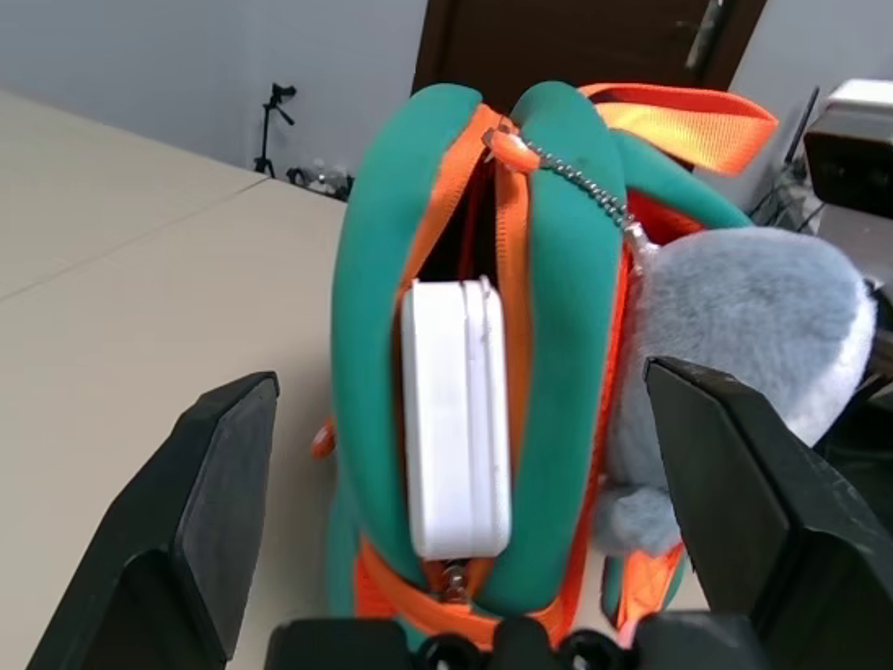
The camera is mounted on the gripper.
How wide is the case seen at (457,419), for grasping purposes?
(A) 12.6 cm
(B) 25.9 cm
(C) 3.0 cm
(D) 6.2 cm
C
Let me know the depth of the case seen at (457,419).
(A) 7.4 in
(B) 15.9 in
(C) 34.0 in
A
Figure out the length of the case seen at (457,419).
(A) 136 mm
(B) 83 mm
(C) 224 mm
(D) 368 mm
B
